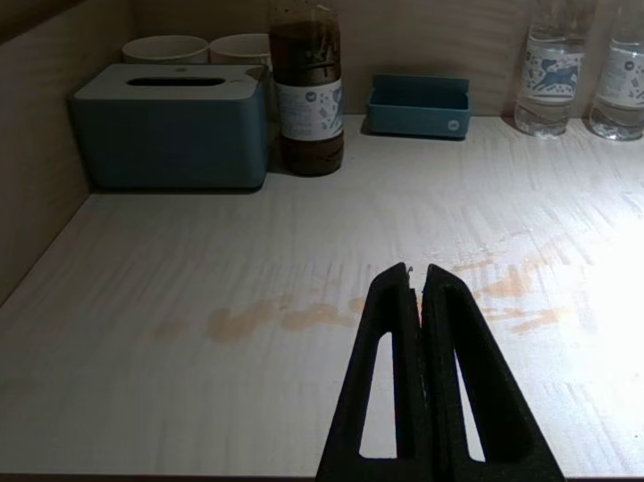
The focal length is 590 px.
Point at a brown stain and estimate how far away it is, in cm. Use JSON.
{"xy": [230, 325], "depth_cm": 40.5}
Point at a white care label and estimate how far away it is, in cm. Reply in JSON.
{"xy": [309, 102], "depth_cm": 53.0}
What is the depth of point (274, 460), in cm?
31.9
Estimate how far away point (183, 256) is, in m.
0.468
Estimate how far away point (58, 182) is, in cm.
48.9
